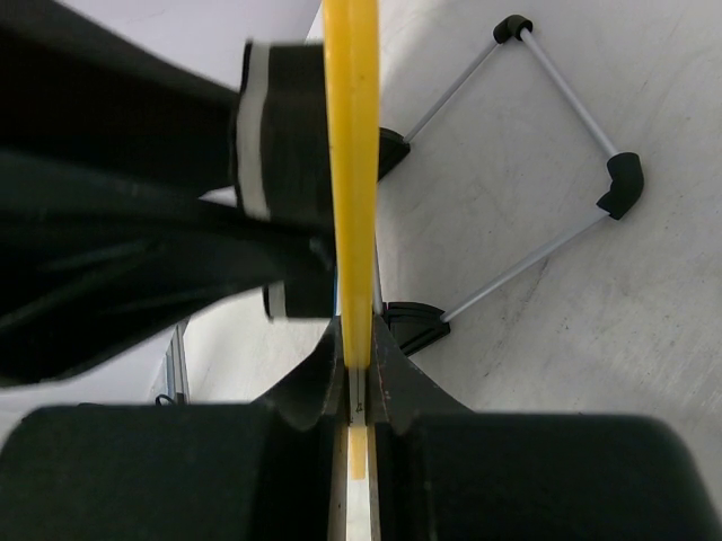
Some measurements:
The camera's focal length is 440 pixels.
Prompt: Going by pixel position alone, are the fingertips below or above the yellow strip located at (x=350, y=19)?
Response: Below.

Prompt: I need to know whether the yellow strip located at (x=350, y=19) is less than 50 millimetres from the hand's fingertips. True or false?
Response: False.

